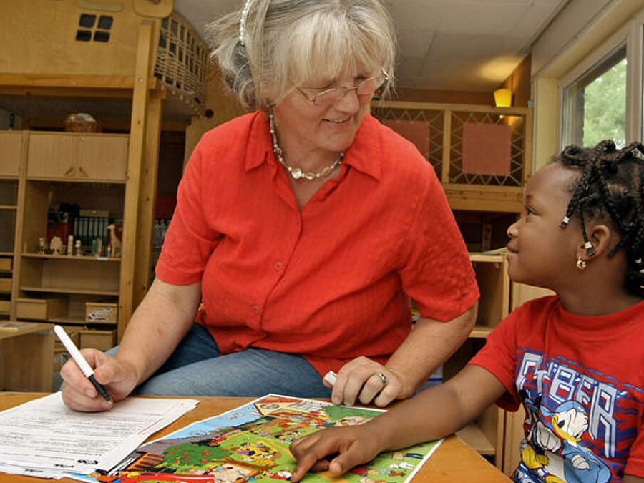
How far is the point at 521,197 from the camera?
172 inches

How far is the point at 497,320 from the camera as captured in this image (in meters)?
2.39

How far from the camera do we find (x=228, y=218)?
3.97 ft

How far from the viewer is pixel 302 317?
1.14m

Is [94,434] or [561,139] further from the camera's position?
[561,139]

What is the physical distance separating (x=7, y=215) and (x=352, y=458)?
5.12 meters

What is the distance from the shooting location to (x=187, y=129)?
194 inches

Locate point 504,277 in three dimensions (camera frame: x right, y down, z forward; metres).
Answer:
(0.70, 0.14, 2.33)

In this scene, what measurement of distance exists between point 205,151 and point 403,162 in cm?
41

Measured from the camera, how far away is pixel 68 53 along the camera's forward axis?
4.22 meters

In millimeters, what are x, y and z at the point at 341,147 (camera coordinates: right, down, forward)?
(37, -177, 1143)

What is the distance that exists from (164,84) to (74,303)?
1.82 metres

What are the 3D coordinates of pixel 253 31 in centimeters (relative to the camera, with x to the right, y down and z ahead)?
(-12, -38, 109)

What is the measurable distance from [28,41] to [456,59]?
10.5ft

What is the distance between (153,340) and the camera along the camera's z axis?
3.79ft

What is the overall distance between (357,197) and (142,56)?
332cm

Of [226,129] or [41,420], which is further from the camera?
[226,129]

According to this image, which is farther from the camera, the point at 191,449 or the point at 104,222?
the point at 104,222

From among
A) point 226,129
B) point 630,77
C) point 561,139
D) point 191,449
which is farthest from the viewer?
point 561,139

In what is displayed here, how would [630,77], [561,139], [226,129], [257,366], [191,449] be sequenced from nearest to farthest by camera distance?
[191,449], [257,366], [226,129], [630,77], [561,139]

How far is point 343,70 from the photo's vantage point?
3.45ft

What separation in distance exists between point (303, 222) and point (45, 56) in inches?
149

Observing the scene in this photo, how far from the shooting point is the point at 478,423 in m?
2.51
